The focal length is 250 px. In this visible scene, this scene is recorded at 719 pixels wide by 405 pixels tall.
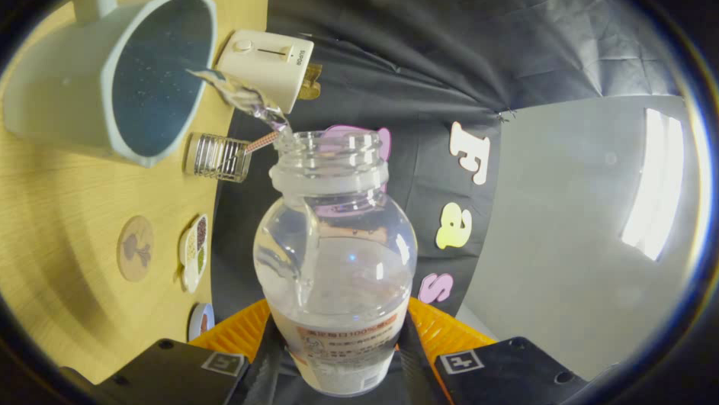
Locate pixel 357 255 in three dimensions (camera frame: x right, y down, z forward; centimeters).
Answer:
(0.0, 2.0, 8.1)

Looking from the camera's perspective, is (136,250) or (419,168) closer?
(136,250)

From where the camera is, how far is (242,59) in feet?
1.028

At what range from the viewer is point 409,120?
1.049 meters

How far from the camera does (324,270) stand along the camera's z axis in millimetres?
79

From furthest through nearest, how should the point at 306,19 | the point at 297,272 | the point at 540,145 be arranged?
the point at 540,145, the point at 306,19, the point at 297,272

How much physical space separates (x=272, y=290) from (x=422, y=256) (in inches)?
43.30

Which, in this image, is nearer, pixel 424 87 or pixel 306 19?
pixel 306 19

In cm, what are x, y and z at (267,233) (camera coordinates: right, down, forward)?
(-3.4, 1.3, 8.7)

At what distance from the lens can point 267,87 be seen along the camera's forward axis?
36.7 cm

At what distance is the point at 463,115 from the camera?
1211mm

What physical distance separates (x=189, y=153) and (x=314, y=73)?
1.046 feet

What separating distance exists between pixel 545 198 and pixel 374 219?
5.372 ft

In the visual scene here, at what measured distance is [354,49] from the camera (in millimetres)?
876

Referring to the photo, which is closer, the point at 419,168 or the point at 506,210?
the point at 419,168

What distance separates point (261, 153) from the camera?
78.4 centimetres

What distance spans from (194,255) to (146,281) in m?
0.187

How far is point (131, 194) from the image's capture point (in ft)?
0.539

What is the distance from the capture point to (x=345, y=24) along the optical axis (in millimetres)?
722

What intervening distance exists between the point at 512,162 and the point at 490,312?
121.1 cm

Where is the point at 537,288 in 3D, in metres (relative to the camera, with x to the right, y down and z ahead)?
(1.187, 0.657, 1.244)

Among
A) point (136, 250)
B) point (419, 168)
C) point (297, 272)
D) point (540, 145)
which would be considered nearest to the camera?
point (297, 272)

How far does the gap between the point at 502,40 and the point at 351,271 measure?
110.7 centimetres
